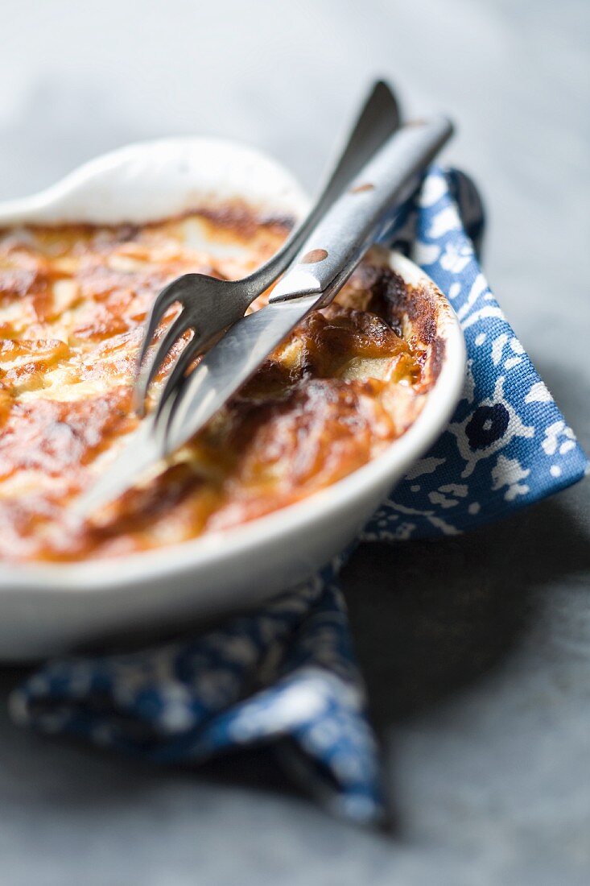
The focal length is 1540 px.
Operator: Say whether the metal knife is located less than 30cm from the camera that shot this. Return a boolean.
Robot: False
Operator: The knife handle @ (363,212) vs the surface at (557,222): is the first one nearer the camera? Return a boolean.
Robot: True
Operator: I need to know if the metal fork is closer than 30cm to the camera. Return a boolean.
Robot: False
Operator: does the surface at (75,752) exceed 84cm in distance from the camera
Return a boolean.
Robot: False
